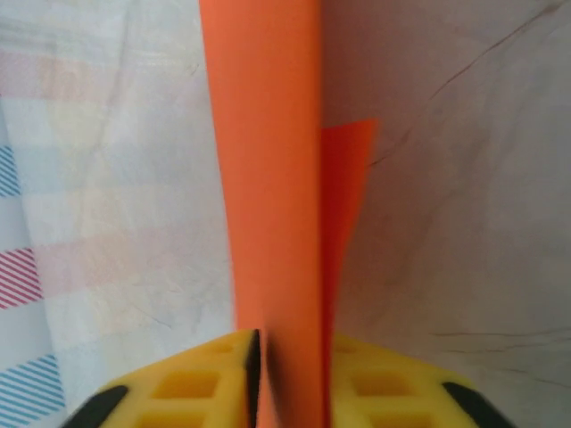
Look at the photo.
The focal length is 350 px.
shift to point the fingers at the thin orange paper sheet at pixel (262, 45) (cm; count right and down as positive): [-1, -7]
the thin orange paper sheet at pixel (262, 45) camera distance (cm): 10
